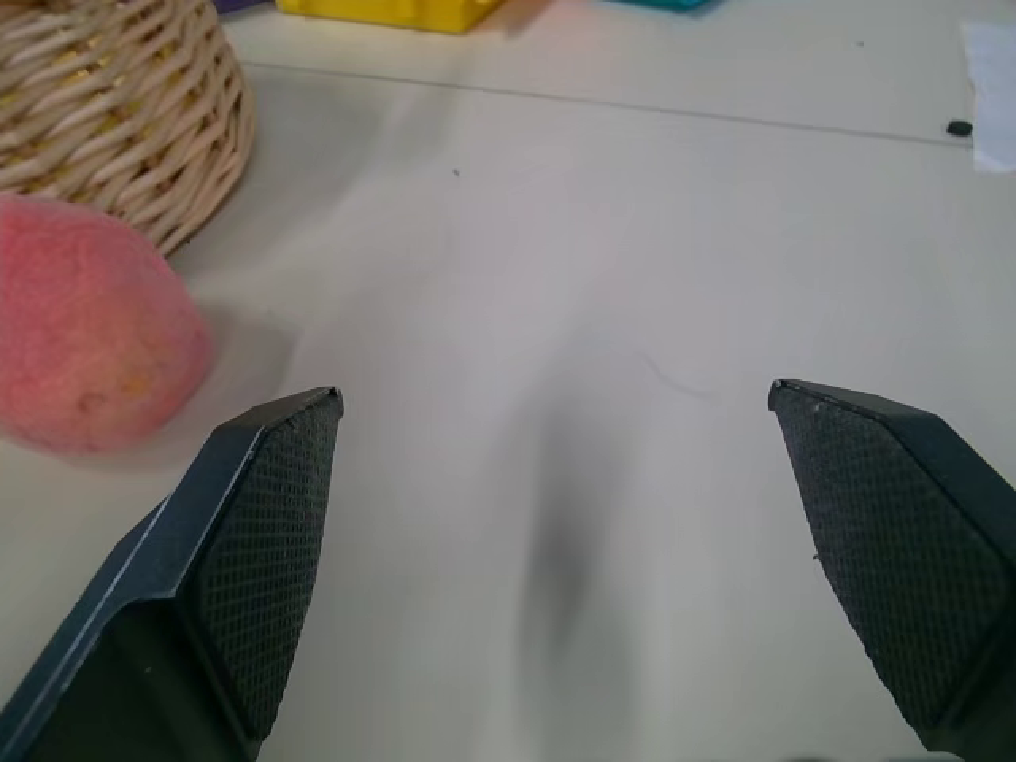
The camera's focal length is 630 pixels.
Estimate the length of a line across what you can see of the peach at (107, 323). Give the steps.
Actual span ≈ 6.3 cm
Edges: (107, 216), (107, 451)
Span in the image = 451 − 216 = 235 px
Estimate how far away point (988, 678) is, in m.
0.061
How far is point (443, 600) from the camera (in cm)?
14.9
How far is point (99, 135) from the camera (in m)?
0.201
